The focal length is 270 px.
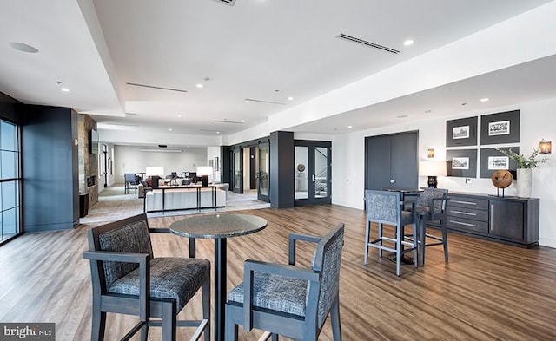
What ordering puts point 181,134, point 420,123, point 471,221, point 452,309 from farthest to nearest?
point 181,134 > point 420,123 > point 471,221 > point 452,309

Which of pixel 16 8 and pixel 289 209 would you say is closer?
pixel 16 8

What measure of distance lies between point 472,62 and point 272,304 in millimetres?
3733

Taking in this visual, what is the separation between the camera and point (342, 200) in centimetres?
908

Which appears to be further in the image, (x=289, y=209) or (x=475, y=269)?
(x=289, y=209)

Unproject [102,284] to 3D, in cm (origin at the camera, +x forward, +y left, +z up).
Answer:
(158, 105, -68)

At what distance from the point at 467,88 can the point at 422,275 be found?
2699 mm

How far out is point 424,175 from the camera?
6.25 metres

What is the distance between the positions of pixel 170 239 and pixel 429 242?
4.71 metres

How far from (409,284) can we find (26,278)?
4478 millimetres

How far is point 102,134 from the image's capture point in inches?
447

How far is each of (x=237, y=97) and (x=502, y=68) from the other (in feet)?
15.4

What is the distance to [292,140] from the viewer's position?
8.54 metres

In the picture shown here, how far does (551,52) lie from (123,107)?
717 cm

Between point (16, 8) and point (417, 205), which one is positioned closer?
point (16, 8)

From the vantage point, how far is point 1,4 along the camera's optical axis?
2.06m

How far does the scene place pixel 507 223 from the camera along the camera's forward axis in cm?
460

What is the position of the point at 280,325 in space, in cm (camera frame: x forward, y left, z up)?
(137, -1, -80)

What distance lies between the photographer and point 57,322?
2.27 m

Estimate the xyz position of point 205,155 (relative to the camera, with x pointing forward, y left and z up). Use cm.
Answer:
(1856, 507, 103)

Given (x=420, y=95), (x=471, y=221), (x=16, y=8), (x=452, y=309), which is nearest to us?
(x=16, y=8)

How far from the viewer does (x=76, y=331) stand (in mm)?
2133

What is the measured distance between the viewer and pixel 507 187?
497cm
